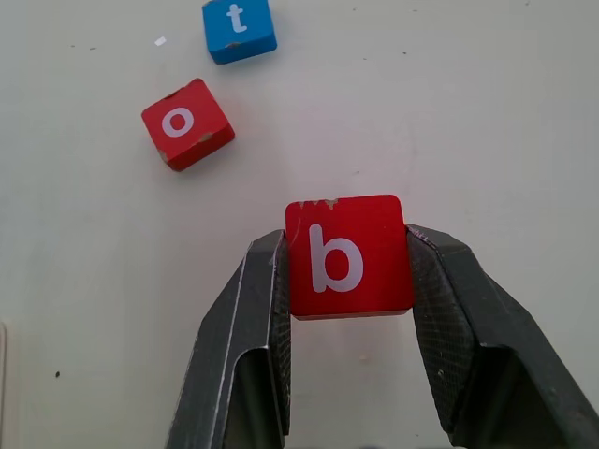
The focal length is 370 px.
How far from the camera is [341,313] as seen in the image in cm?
9.4

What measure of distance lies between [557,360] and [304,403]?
0.193 feet

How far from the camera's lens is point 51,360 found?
0.434 ft

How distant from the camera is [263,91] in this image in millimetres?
162

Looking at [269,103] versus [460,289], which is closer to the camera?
[460,289]

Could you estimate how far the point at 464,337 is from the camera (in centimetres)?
6.2

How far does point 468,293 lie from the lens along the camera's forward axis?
6.6cm

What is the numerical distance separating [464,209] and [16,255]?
176 millimetres

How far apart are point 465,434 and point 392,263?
4.1 cm

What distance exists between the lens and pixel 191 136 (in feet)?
0.488

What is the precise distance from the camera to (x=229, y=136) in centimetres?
15.3

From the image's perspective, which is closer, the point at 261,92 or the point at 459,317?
the point at 459,317

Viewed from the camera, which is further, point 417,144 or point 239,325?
point 417,144

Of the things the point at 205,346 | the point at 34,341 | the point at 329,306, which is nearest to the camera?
the point at 205,346

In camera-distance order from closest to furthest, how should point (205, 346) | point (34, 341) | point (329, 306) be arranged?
point (205, 346)
point (329, 306)
point (34, 341)

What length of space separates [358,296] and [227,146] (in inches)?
3.55

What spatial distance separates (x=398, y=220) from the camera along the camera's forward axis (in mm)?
101

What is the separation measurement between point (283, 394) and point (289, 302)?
0.093 feet

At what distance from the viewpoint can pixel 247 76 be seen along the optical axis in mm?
166

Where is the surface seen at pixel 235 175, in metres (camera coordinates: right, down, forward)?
(-0.024, -0.020, 0.150)

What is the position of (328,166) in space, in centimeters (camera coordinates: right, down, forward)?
(1.3, -2.3, 14.6)

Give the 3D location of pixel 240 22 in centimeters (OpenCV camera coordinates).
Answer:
(-2.5, -9.1, 16.5)

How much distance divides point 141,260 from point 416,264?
0.103 metres
